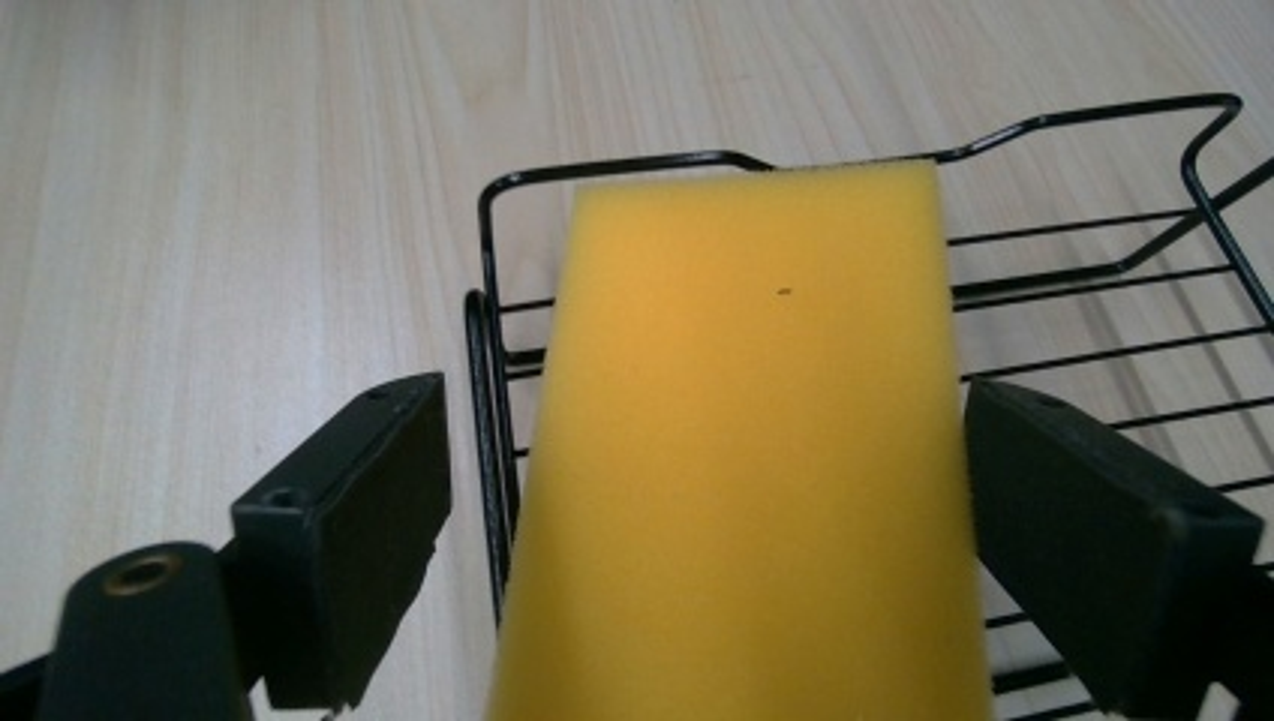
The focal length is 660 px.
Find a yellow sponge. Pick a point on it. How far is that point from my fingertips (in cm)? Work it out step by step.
Where the fingertips would meet: pixel (687, 398), depth: about 11.2 cm
Yellow sponge: pixel (746, 581), depth: about 9.6 cm
Ahead = object depth - fingertip depth = 9.6 - 11.2 = -1.6 cm
Right of the fingertips: about 0.7 cm
Down from the fingertips: about 2.6 cm
Distance = sqrt(ahead^2 + right^2 + down^2) = sqrt((-1.6)^2 + 0.7^2 + 2.6^2) = 3.1 cm
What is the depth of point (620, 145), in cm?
21.9
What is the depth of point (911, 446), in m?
0.091
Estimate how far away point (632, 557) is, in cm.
9.8
